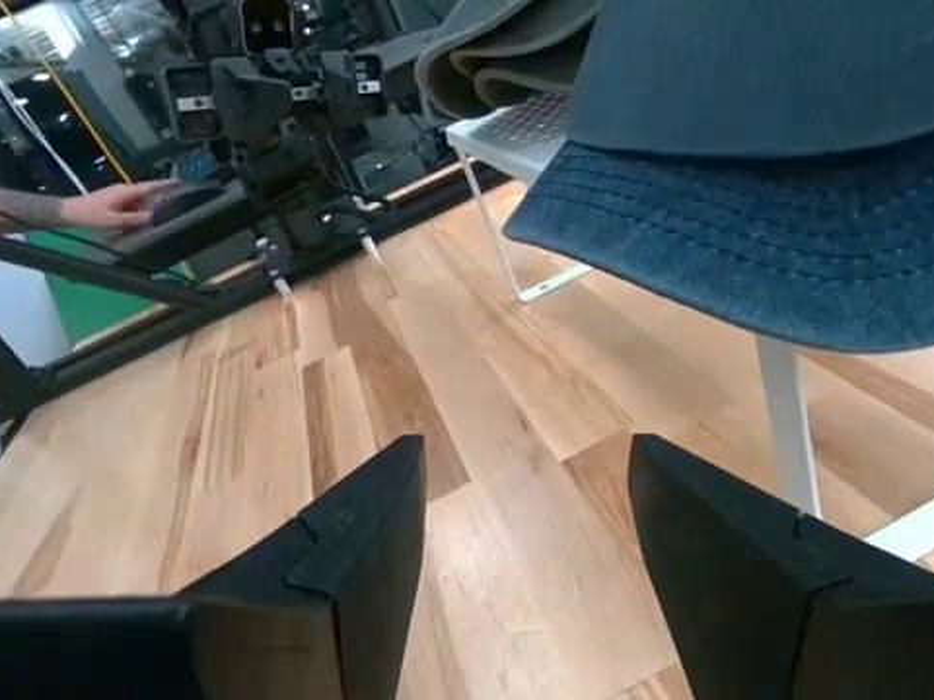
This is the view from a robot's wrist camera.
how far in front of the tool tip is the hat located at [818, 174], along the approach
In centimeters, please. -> 5.7 cm
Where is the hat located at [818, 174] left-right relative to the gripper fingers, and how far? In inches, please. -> right 2.8 in
